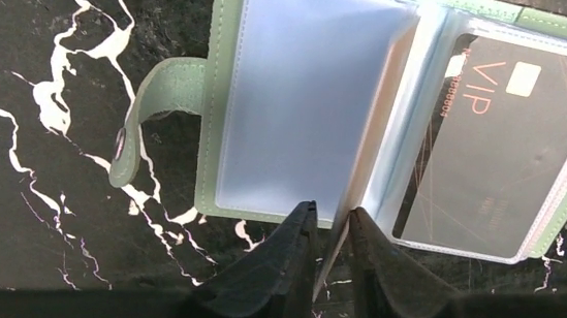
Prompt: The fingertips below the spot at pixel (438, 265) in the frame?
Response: no

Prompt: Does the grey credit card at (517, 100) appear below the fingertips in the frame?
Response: no

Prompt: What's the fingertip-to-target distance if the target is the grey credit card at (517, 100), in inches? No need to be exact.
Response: 3 inches

